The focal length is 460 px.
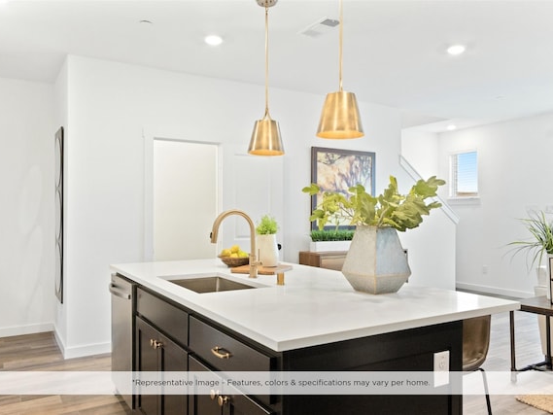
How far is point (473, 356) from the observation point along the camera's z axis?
6.99 ft

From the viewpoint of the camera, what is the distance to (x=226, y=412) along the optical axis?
5.00 ft

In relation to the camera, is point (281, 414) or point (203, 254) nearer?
point (281, 414)

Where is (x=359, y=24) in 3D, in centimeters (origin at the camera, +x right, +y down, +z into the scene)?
(62, -136, 341)

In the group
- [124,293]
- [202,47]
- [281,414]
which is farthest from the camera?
[202,47]

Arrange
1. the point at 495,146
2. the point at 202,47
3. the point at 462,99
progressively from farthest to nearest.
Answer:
the point at 495,146
the point at 462,99
the point at 202,47

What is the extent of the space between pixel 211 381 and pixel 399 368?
66cm

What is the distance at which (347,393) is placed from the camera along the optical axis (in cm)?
137

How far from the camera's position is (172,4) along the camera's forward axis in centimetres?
310

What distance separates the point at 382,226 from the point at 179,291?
911 mm

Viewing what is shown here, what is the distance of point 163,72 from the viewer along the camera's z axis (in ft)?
14.9

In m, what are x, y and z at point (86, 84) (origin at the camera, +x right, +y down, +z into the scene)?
(-1.73, -1.13, 4.20)

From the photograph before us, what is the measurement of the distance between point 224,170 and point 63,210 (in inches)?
62.6

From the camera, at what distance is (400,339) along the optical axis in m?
1.46

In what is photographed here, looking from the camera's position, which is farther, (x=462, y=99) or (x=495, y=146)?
(x=495, y=146)

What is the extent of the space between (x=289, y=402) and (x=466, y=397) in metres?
2.30

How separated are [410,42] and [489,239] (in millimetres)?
4652

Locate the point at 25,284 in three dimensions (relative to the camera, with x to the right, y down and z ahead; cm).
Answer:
(-268, 82, 491)

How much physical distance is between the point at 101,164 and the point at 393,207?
3.25 metres

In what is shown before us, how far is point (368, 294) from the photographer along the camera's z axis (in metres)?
1.84

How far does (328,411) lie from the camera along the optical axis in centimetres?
134

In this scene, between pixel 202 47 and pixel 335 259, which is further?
pixel 335 259

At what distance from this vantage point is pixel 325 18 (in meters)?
3.28
